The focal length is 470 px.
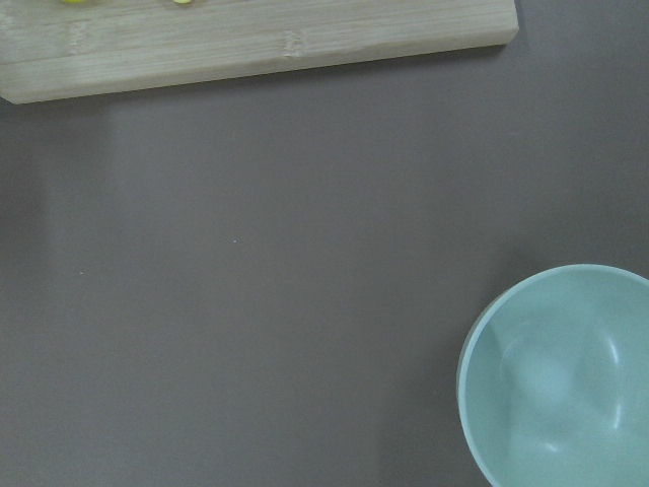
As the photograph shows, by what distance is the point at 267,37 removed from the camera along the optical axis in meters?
0.288

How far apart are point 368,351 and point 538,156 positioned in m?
0.165

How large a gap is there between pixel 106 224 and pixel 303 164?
5.10 inches

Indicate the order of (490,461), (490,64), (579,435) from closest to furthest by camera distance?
(490,461) < (579,435) < (490,64)

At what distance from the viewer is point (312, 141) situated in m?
0.302

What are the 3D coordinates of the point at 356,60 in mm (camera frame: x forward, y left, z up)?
(297, -20, 117)

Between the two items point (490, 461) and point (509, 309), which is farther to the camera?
point (509, 309)

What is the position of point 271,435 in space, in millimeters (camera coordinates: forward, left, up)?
(291, 33, -117)

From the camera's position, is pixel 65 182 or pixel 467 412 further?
pixel 65 182

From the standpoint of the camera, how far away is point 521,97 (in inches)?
11.99

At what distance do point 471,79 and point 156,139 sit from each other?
20.5 centimetres

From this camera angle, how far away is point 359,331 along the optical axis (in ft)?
0.969

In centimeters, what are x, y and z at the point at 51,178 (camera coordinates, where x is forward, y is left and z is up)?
(29.8, 17.3, 4.3)

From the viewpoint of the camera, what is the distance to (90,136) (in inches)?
11.82

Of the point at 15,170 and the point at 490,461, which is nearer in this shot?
the point at 490,461

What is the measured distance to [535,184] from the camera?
0.302 metres

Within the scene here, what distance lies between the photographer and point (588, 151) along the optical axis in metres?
0.303

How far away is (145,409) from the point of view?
291 mm

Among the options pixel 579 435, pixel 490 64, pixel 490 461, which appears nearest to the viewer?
pixel 490 461

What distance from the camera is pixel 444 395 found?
294 mm

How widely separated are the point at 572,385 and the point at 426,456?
10.1 centimetres

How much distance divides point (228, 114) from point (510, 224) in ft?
0.633
